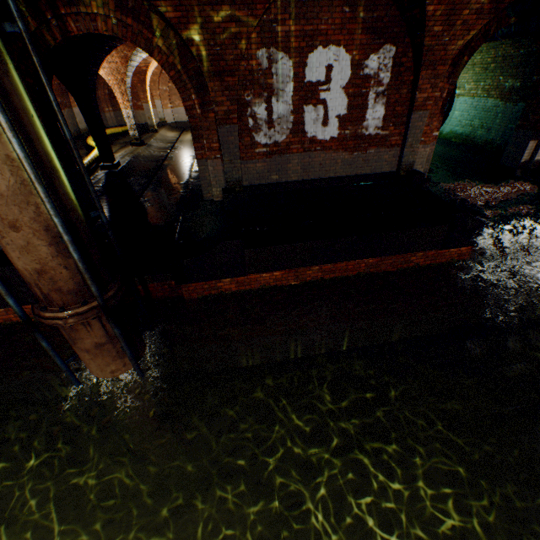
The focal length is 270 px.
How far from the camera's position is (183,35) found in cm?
512

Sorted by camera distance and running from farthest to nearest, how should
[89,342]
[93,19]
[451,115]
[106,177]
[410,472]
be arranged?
[451,115], [106,177], [410,472], [93,19], [89,342]

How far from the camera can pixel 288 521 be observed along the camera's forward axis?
6.20 meters

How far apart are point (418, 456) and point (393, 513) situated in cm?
152

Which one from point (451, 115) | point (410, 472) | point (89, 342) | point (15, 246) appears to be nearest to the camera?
point (15, 246)

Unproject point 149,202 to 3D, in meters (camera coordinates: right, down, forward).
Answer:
(-4.15, -2.32, 9.33)

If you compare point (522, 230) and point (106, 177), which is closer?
point (522, 230)

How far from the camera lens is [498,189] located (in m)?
8.66

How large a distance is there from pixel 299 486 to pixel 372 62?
1051cm

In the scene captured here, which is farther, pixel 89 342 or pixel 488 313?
pixel 488 313

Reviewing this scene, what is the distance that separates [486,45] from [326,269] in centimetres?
1027

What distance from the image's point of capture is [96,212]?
417 centimetres

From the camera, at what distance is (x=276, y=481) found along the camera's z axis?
269 inches

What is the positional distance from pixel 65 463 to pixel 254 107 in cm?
1041

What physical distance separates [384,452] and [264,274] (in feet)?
19.0

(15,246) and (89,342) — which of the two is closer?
(15,246)

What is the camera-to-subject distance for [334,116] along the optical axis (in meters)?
6.95

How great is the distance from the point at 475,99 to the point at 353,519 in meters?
14.5

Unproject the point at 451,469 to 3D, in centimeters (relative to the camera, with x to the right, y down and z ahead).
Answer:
(464, 509, 689)

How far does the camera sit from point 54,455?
23.9 ft

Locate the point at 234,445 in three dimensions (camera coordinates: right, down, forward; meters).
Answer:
(-0.96, 4.81, 7.41)

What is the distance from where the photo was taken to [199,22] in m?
4.96

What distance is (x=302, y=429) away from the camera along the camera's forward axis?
7648 millimetres
